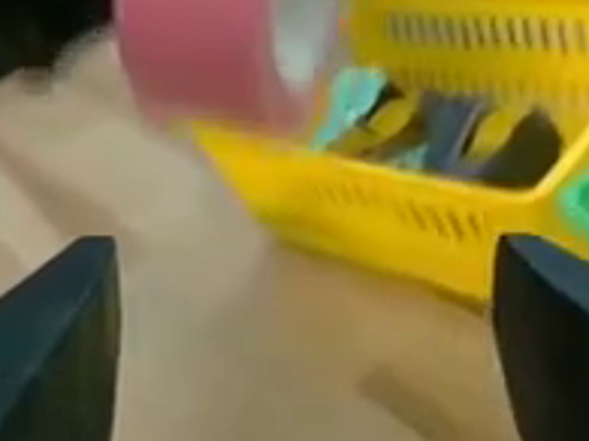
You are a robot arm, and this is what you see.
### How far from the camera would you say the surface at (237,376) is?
The range from the camera to the surface at (237,376) is 12.9 in.

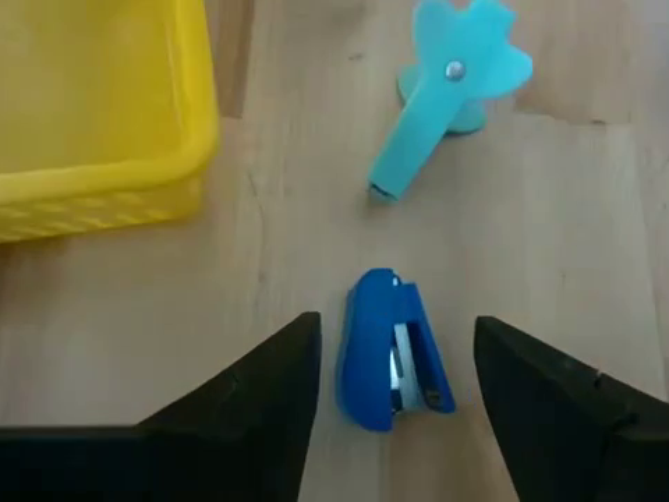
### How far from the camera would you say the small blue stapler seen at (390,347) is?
The range from the camera to the small blue stapler seen at (390,347) is 4.4 in.

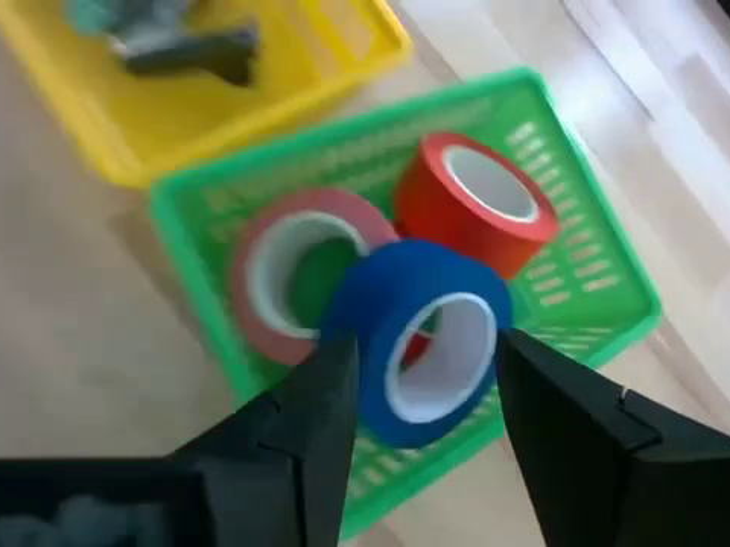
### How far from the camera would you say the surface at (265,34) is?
The range from the camera to the surface at (265,34) is 8.6 in.

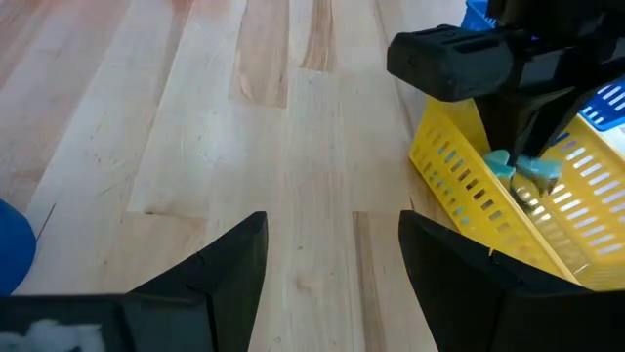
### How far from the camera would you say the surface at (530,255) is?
The range from the camera to the surface at (530,255) is 6.4 in.

